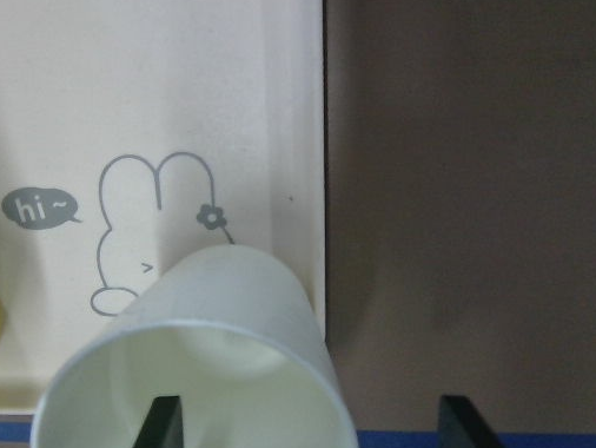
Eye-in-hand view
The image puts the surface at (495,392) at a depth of 0.218 m.
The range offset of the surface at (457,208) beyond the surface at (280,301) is 0.042 m.
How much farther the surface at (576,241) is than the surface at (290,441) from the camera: 0.028 m.
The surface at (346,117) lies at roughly 0.186 m from the camera.
